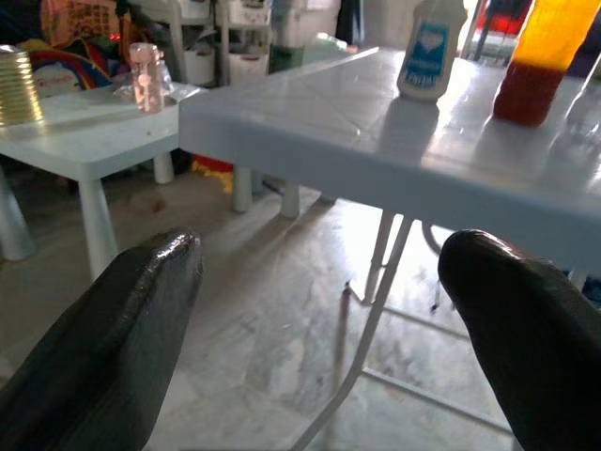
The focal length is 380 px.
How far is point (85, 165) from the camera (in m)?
0.864
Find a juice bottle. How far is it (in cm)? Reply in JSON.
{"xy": [558, 23], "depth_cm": 37.9}
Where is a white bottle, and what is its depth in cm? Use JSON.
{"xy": [439, 19], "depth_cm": 42.2}
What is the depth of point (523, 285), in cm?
7.1
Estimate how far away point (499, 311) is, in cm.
7.8
